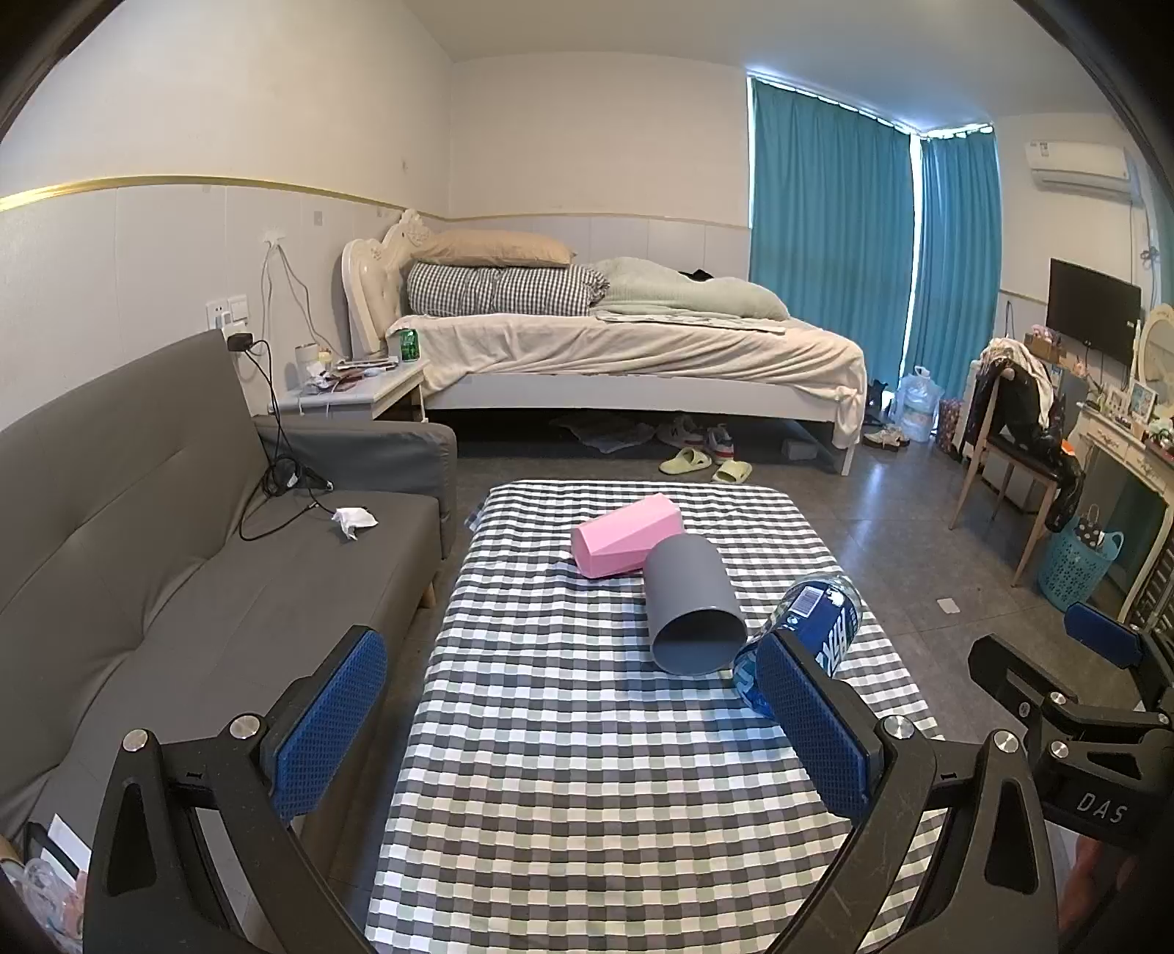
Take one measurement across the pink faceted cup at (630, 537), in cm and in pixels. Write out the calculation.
Physical span ≈ 10.7 cm
Edge pixels: (574, 561), (681, 517)
Span in pixels = √((681 − 574)² + (561 − 517)²) = 116 px
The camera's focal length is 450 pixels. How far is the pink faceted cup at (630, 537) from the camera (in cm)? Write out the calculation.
Distance from the camera = focal length × physical span / span in pixels = 450 × 10.7 / 116 = 41.5 cm
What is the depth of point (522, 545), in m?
0.460
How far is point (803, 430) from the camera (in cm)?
212.7
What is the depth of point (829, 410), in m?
1.632
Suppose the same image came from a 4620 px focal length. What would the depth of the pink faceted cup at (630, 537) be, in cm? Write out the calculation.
Distance from the camera = focal length × physical span / span in pixels = 4620 × 10.7 / 116 = 426.2 cm
